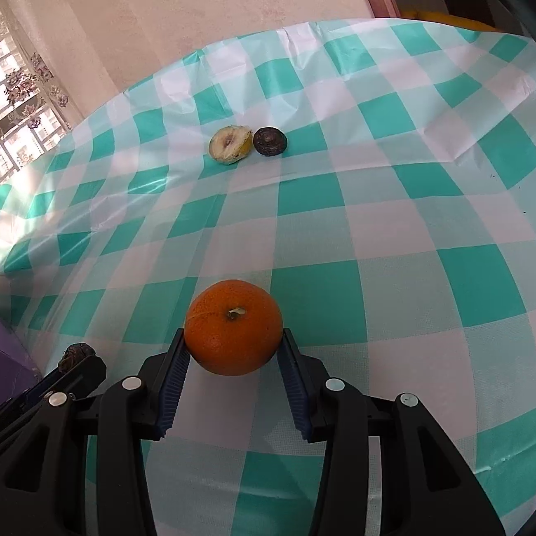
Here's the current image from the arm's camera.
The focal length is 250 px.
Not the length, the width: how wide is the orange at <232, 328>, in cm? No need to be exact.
Somewhere near 4 centimeters.
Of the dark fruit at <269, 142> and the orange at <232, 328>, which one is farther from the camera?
The dark fruit sits farther back.
